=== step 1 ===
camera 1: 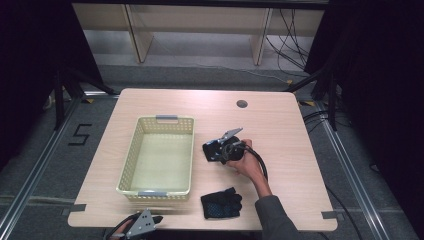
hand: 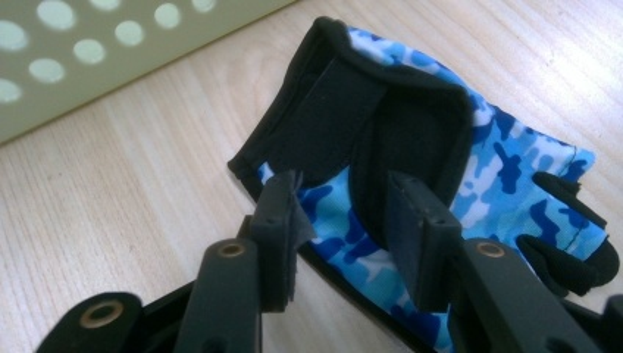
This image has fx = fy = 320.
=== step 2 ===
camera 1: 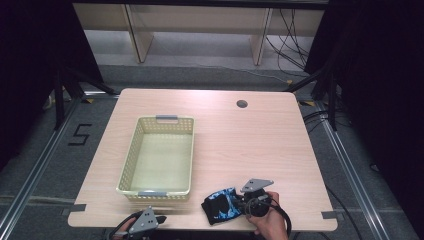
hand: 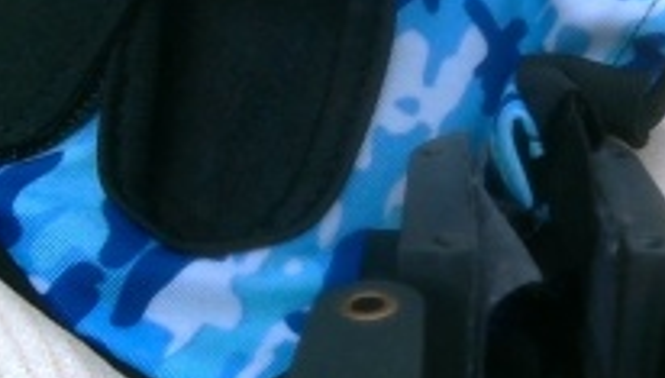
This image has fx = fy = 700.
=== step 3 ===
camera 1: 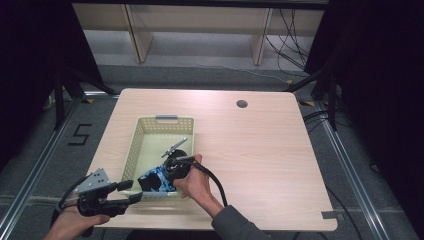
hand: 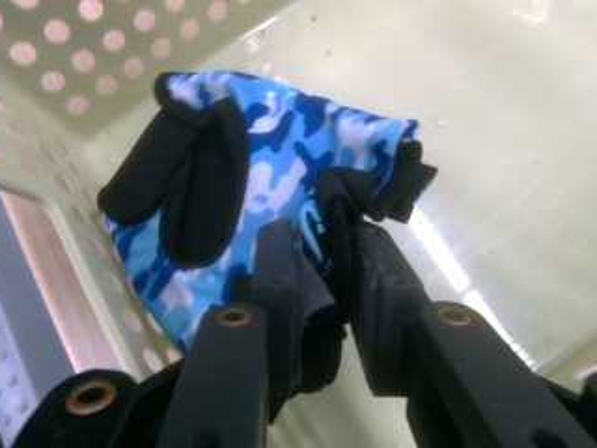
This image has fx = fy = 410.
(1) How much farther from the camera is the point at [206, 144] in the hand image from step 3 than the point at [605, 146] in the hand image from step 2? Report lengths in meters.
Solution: 0.022 m
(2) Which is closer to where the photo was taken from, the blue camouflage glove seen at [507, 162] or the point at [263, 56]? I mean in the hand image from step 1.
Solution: The blue camouflage glove seen at [507, 162]
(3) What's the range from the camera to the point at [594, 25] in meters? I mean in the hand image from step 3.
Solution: Approximately 0.178 m
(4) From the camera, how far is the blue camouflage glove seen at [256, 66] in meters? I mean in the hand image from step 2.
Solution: Approximately 0.090 m
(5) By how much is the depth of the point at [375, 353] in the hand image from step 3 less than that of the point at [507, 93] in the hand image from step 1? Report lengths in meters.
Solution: 0.060 m
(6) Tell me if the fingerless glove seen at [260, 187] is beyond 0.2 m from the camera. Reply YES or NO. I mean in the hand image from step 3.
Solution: NO
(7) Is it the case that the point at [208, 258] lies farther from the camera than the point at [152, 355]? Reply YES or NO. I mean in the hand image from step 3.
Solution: NO
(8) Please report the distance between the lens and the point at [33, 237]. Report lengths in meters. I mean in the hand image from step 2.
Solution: Approximately 0.109 m
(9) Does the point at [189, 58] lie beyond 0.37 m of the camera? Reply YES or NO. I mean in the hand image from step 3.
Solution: NO
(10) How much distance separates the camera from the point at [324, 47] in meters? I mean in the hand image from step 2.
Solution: Approximately 0.087 m
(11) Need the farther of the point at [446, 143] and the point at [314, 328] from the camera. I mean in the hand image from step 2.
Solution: The point at [446, 143]
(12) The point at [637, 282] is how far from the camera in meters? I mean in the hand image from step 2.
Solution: Approximately 0.066 m
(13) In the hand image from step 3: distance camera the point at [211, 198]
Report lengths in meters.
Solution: Approximately 0.098 m
